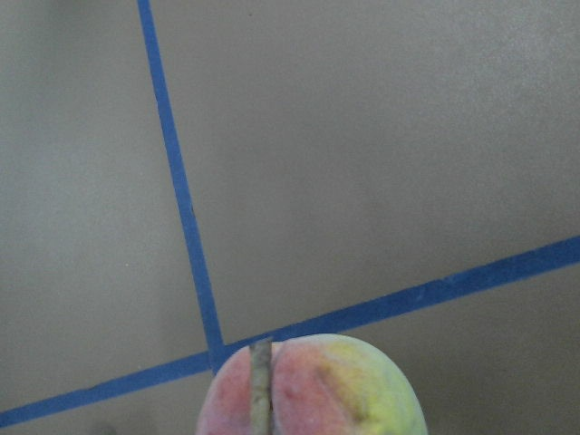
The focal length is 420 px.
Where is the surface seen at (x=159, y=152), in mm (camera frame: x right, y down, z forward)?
(-81, -40, 261)

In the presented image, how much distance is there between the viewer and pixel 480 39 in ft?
0.627

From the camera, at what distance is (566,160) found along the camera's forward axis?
16.8 centimetres

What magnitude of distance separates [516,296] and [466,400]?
0.046 meters

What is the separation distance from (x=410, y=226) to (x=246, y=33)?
15.1 centimetres

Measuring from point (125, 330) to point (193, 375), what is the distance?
55 mm

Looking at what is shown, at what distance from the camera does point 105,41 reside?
0.985ft

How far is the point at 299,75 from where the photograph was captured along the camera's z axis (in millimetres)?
229

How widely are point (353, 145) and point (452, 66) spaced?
5.7 cm

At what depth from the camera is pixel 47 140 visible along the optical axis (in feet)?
1.013

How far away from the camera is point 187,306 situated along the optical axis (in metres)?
0.233

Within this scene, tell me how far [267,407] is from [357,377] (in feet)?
0.101

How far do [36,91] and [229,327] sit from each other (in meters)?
0.250

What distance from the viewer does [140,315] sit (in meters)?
0.246

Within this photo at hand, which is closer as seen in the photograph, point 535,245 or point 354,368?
point 354,368

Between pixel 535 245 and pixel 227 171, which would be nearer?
pixel 535 245

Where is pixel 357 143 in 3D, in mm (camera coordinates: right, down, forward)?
(33, -36, 207)

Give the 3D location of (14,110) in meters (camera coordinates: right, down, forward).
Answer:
(-0.219, -0.084, 0.331)

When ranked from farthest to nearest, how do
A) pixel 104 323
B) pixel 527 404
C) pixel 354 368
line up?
pixel 104 323, pixel 527 404, pixel 354 368

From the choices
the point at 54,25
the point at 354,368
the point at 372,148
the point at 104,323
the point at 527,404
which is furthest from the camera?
the point at 54,25

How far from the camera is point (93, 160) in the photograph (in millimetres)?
285

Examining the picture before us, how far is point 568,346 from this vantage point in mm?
157

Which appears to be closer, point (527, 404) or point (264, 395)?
point (264, 395)
